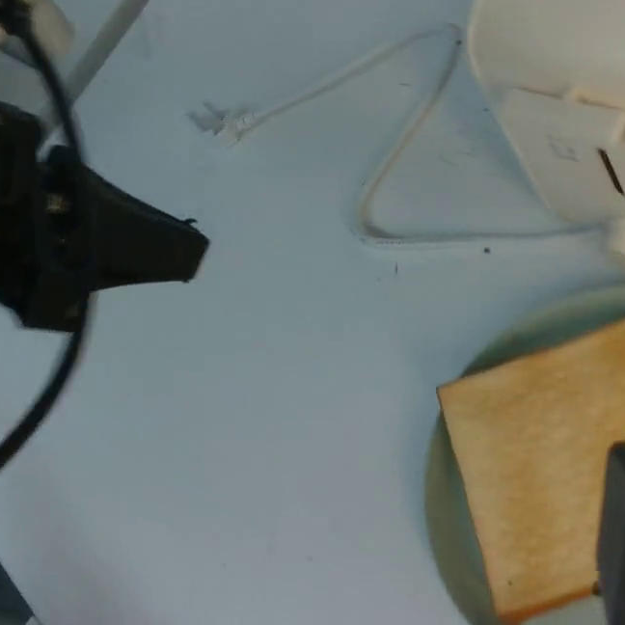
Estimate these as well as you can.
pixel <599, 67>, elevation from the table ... 16.9 cm
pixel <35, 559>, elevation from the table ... 0.0 cm
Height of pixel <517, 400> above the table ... 4.4 cm
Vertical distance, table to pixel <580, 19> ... 17.4 cm
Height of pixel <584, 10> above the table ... 17.4 cm
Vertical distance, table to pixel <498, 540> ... 4.0 cm
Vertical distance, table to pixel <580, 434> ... 4.0 cm
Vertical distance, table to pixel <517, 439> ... 4.2 cm
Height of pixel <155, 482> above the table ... 0.0 cm
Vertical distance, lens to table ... 41.5 cm
